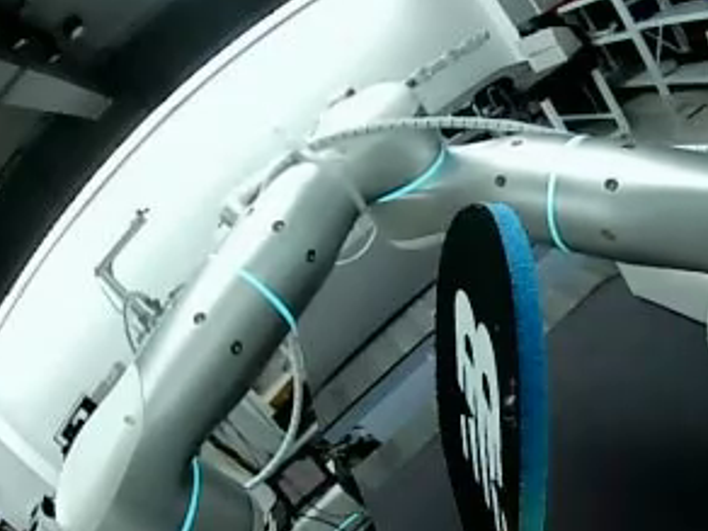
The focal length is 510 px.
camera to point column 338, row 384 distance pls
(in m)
approximately 1.50 m

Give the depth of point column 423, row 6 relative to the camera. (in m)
approximately 4.58 m

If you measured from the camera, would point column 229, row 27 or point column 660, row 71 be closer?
point column 660, row 71

